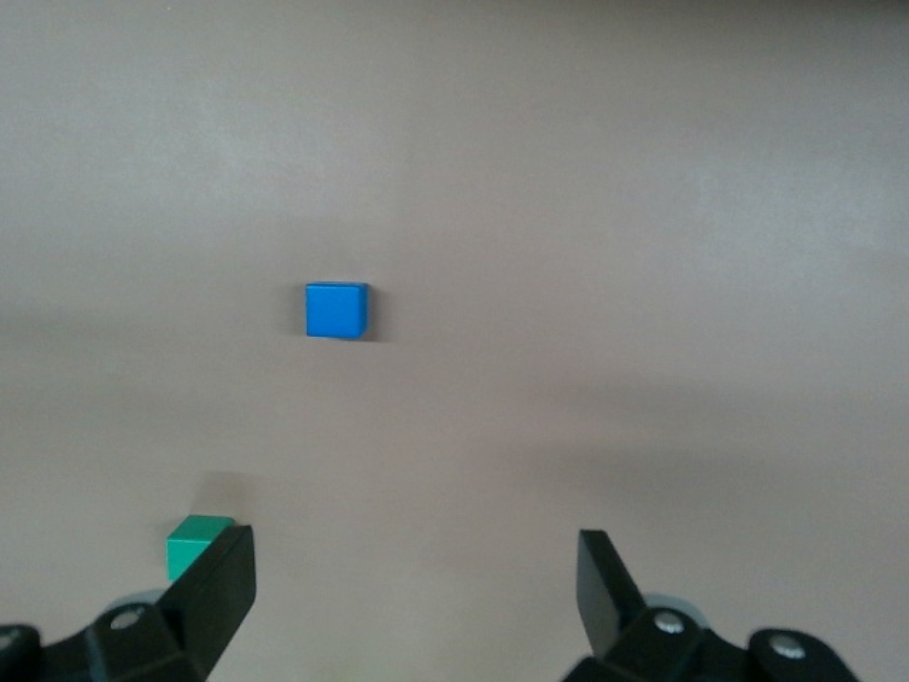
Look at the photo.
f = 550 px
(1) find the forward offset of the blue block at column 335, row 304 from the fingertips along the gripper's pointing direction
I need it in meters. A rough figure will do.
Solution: About 0.35m.
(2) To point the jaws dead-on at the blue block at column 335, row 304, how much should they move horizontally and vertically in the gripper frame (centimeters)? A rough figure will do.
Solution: Left: 10cm, up: 5cm.
